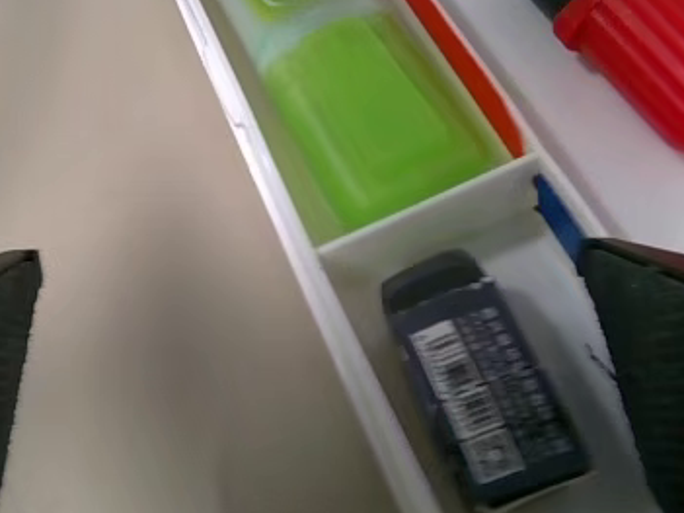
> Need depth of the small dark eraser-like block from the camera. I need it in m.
0.105 meters
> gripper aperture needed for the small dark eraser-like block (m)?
0.017 meters
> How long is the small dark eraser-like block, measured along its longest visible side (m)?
0.037 meters
